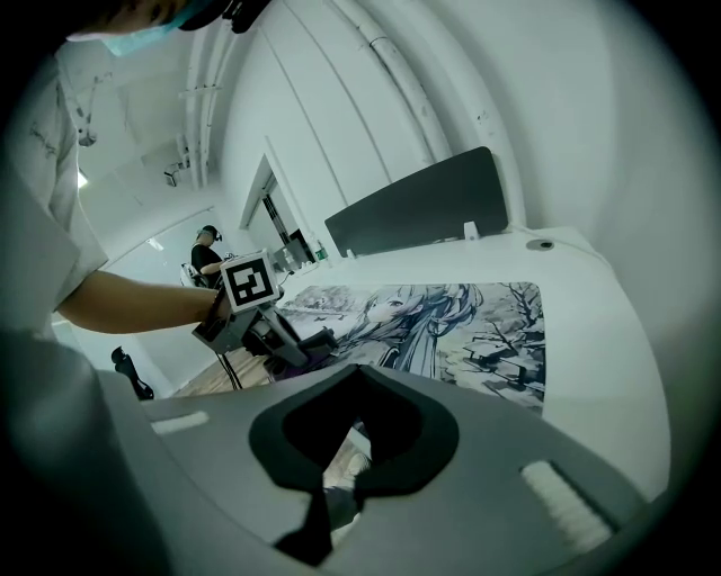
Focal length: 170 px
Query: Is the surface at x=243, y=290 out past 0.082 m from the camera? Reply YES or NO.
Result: YES
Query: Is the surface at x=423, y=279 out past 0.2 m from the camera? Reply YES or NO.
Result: YES
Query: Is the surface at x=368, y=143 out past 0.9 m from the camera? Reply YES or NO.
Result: NO
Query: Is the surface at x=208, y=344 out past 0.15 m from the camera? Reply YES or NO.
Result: YES
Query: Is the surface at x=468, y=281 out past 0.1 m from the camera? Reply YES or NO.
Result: YES
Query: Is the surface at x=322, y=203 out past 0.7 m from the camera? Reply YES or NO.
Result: YES
